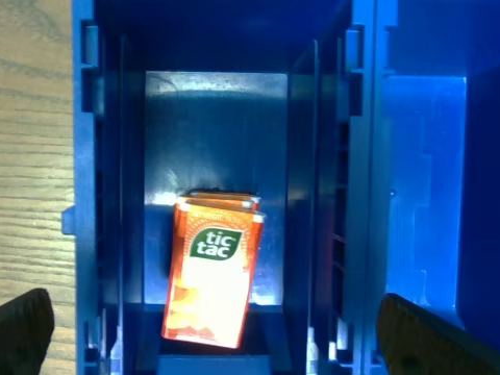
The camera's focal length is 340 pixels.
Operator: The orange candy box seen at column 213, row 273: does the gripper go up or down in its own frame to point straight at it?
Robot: down
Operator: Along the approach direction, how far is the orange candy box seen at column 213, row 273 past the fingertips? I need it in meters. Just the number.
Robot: 0.043
